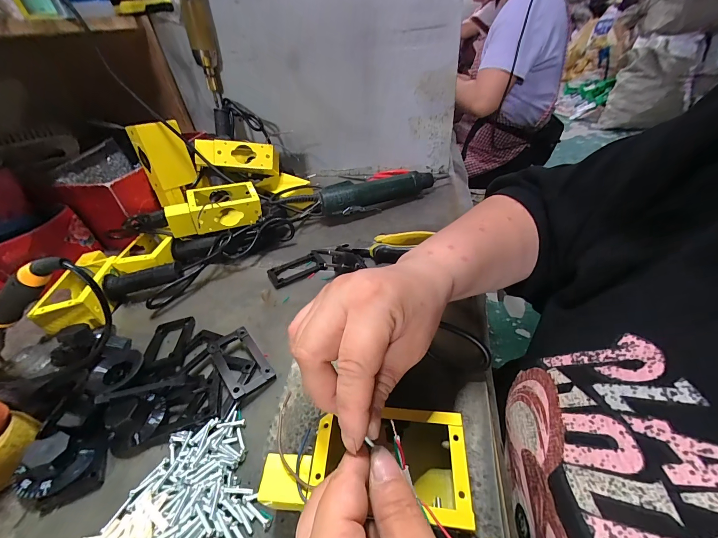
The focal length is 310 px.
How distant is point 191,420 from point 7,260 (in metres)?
0.376

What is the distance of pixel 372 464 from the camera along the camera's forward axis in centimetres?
15.9

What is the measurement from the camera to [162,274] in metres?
0.398

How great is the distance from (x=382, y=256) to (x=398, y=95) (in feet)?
1.144

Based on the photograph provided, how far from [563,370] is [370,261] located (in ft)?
0.859

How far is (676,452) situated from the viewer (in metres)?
0.150

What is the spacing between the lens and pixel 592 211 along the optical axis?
0.797 ft

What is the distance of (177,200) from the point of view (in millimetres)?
514

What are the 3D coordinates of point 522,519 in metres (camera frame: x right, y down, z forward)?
(0.113, 0.172, 0.211)

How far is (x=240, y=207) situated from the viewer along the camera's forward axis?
46.0 centimetres

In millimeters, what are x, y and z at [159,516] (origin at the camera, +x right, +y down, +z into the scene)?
(-140, 173, 214)

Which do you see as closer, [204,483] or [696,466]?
[696,466]

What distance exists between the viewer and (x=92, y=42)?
20.65 inches

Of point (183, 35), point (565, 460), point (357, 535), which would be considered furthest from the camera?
point (183, 35)

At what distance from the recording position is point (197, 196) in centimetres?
48.0

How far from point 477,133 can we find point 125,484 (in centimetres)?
127.9

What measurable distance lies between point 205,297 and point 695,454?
450mm

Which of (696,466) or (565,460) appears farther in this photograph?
(565,460)

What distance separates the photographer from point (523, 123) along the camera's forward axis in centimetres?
107.3

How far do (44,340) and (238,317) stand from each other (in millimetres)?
244

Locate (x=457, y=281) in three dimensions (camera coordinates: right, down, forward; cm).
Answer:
(7.2, 0.9, 22.5)

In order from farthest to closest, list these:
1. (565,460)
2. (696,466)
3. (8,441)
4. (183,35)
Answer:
(183,35), (8,441), (565,460), (696,466)

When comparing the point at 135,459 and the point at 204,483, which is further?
the point at 135,459
